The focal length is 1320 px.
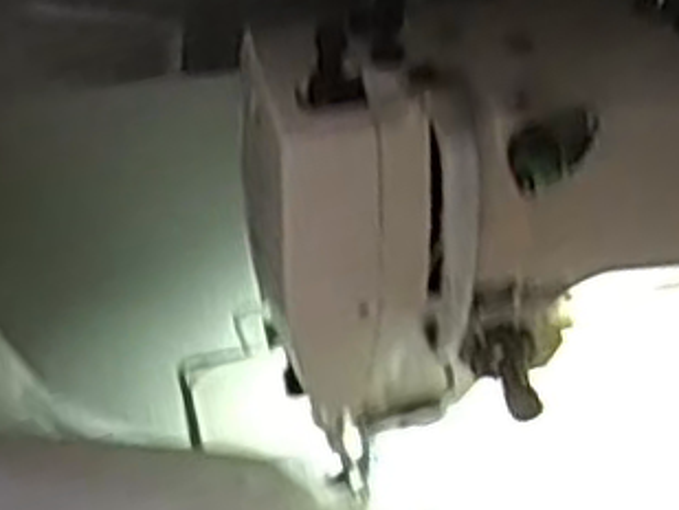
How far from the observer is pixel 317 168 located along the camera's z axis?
0.393 meters

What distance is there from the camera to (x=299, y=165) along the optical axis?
0.392m

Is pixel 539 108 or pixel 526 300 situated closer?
pixel 539 108

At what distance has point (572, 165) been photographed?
39.9 cm

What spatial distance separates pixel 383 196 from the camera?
1.322ft

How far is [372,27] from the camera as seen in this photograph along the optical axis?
16.41 inches

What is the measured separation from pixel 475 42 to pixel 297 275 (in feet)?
0.304

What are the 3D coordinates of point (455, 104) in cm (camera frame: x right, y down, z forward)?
(3.5, -4.5, 39.3)

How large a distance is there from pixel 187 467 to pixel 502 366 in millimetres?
110

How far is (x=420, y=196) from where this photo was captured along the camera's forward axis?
404mm

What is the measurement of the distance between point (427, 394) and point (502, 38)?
0.442 ft

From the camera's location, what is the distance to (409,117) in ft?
1.291

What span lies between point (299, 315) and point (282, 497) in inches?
2.86

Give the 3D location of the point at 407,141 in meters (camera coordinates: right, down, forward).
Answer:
(0.020, -0.034, 0.394)

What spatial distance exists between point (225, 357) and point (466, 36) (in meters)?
0.255

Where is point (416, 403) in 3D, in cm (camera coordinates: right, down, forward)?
(2.8, 5.5, 48.4)

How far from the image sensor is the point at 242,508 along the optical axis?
0.430 meters

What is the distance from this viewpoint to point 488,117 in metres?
0.395

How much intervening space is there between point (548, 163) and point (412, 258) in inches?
2.17
